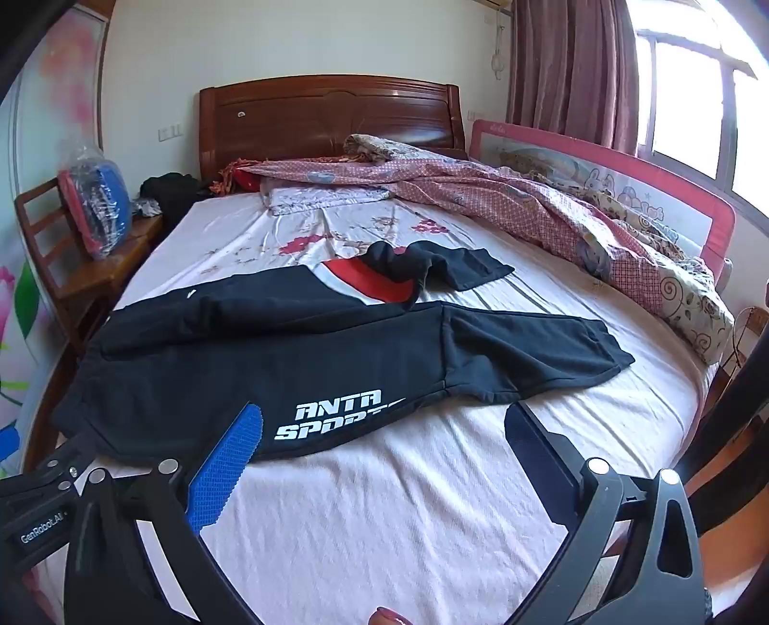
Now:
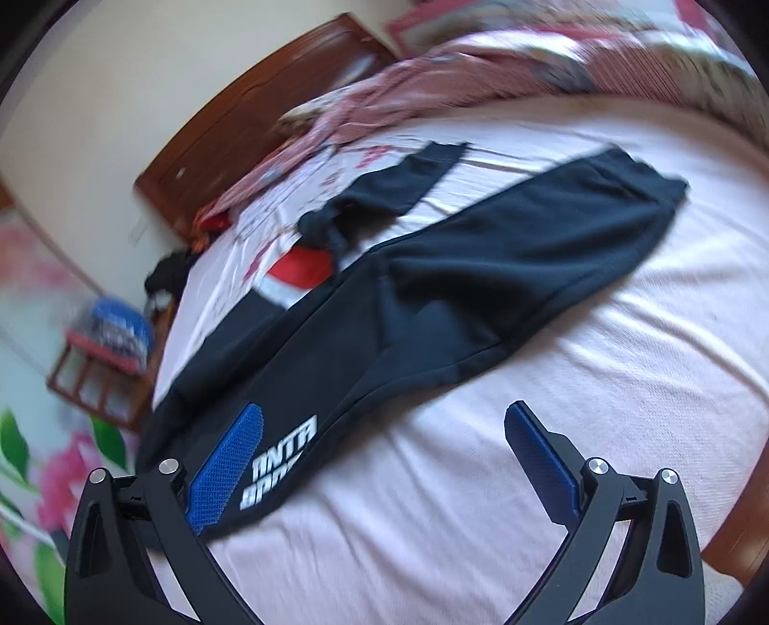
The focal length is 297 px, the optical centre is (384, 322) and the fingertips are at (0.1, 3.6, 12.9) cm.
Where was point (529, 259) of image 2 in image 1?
[538, 358]
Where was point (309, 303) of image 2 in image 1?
[385, 311]
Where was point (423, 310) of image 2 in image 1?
[476, 356]
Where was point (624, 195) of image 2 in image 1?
[596, 350]
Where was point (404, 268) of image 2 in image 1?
[465, 327]
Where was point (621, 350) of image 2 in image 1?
[575, 419]
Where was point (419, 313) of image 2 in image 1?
[474, 357]
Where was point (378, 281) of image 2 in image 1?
[444, 325]
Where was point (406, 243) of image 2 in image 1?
[466, 312]
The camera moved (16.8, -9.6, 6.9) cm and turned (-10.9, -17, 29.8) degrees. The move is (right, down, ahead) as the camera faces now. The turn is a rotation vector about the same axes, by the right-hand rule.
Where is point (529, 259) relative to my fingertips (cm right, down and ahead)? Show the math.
Match in image 1: (538, 358)
Lens distortion: too large to triangulate
Depth ≈ 20.7 cm
Right of the camera ≈ 11.2 cm
Down from the camera ≈ -4.8 cm
Offset = (right, down, depth) - fingertips = (11.2, -4.8, 20.7) - (0.1, 3.6, 12.9) = (11.1, -8.4, 7.8) cm
Between the fingers? no
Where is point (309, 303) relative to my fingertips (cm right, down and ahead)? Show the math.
Match in image 1: (385, 311)
Lens distortion: small
With the camera's turn undone = (385, 311) rotated by (10.9, 17, -29.8) degrees = (452, 231)
Parallax in x = 452 - 309 = 143 px
Pixels from centre = 452 - 384 = 68 px
Depth = (focal length · move right - pixels from centre · move ahead) / parallax = (297 · 16.8 - 68 · 6.9) / 143 = (4989.6 - 469.2) / 143 = 4520.4 / 143 = 31.6 cm
Right of the camera ≈ -8.2 cm
Down from the camera ≈ -2.1 cm
Offset = (right, down, depth) - fingertips = (-8.2, -2.1, 31.6) - (0.1, 3.6, 12.9) = (-8.3, -5.7, 18.7) cm
Between the fingers? no
